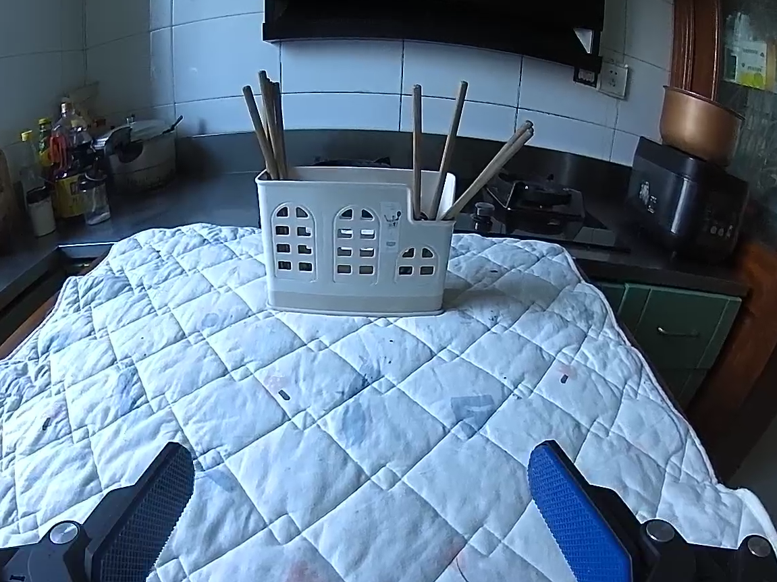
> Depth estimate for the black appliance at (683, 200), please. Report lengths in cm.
roughly 66.5 cm
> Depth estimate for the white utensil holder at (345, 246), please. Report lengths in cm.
roughly 40.1 cm
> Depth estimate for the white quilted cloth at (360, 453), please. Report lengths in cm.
roughly 29.0 cm
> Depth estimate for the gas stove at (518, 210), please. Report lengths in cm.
roughly 83.5 cm
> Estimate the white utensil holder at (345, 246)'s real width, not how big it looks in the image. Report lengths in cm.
roughly 18.7 cm
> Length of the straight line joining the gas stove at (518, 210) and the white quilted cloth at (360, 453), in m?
roughly 0.736 m
